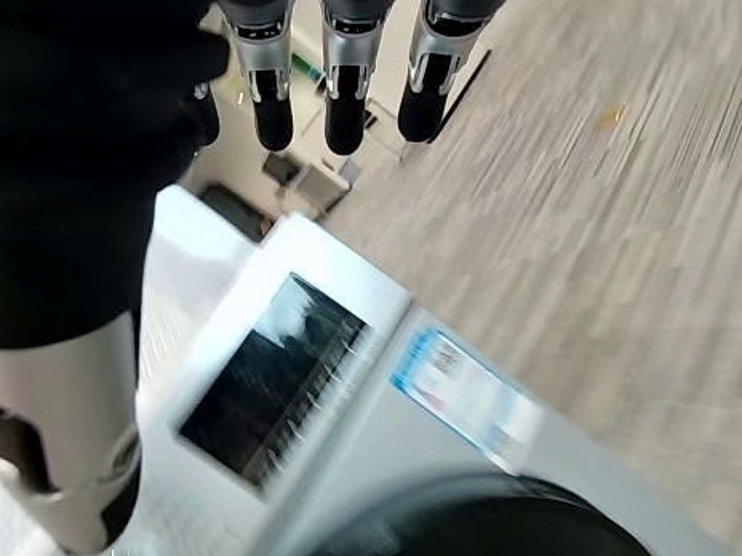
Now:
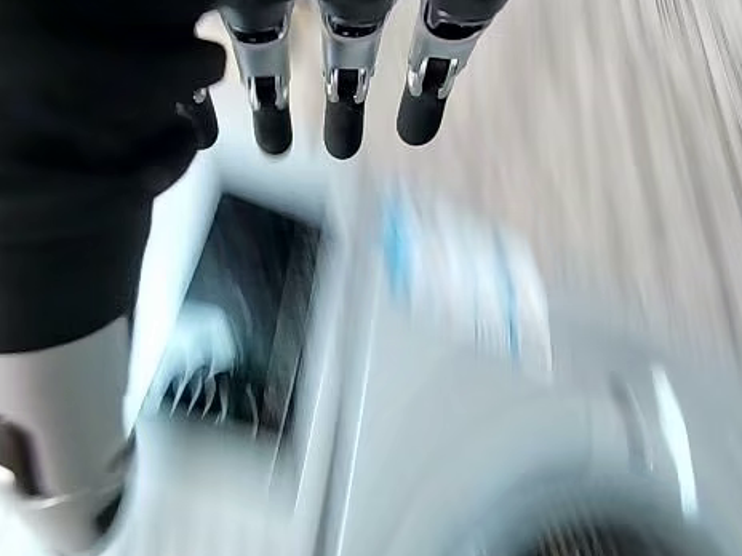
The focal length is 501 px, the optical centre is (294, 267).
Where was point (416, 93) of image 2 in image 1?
on the gripper
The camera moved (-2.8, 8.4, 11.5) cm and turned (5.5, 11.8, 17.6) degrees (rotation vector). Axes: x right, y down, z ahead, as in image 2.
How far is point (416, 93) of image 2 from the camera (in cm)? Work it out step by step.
Same point in image 1: it moves with the camera, so can't triangulate
Depth by eye ~ 15.1 cm
